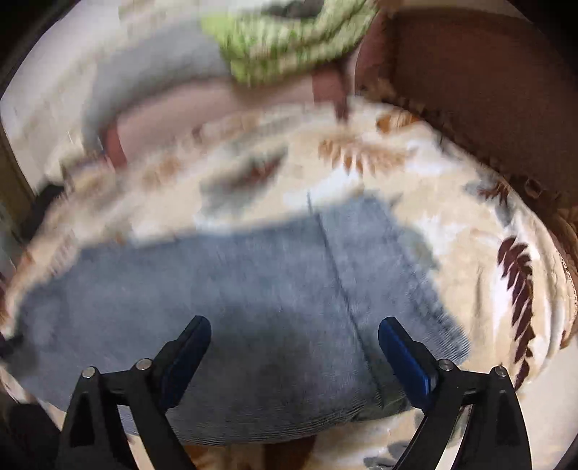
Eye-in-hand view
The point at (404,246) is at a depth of 0.15 m.
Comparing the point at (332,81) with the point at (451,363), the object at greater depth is the point at (332,81).
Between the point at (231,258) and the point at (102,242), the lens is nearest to the point at (231,258).
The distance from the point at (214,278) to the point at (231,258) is 0.02 m.
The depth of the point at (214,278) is 0.17 m.
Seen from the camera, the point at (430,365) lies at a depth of 0.06 m.
